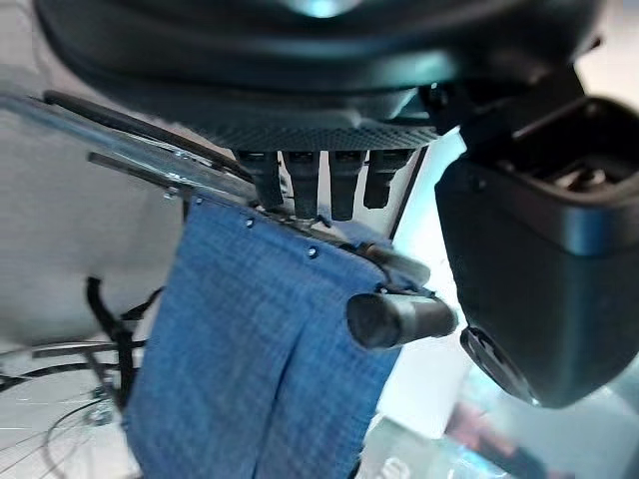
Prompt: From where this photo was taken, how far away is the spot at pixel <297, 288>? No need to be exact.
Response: 0.36 m

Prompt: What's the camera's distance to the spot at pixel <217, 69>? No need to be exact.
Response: 0.05 m

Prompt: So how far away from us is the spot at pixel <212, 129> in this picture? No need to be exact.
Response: 0.07 m

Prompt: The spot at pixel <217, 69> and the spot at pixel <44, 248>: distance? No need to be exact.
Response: 0.78 m

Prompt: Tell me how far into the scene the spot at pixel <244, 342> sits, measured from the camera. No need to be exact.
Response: 0.40 m

